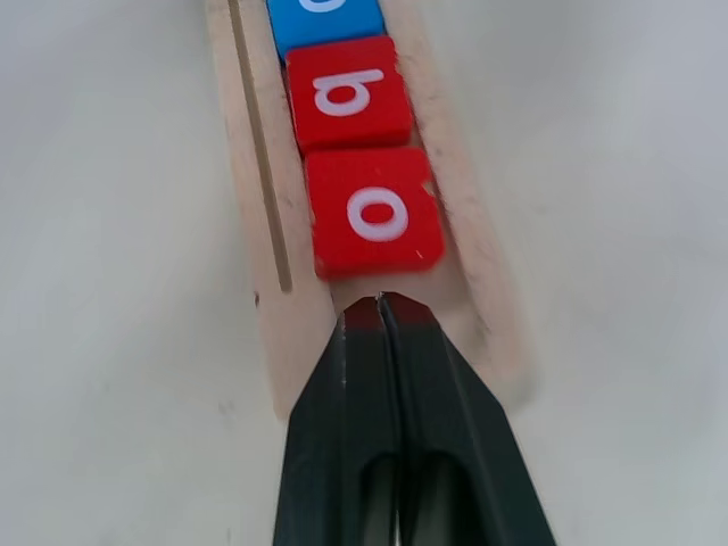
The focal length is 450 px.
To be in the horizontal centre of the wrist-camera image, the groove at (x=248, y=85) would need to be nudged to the right.
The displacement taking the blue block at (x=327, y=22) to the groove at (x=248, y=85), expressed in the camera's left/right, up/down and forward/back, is 0.02 metres left, 0.02 metres down and 0.00 metres back.
